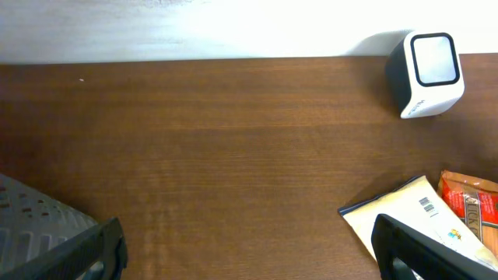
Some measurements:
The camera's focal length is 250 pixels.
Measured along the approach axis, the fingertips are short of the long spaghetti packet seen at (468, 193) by 8.7 inches.
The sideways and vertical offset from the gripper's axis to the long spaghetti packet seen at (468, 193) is 12.4 inches to the right and 6.1 inches down.
